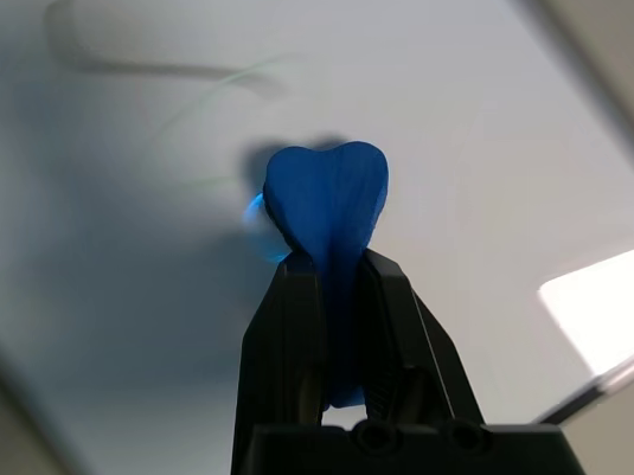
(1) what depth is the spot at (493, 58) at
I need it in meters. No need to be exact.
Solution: 0.17
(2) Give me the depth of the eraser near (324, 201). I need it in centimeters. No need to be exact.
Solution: 14
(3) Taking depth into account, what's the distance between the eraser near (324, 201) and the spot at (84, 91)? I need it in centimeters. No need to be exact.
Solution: 10
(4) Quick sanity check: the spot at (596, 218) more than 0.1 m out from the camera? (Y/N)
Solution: Y
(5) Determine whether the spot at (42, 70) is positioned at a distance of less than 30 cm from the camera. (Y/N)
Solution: Y
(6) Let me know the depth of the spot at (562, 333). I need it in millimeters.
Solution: 175
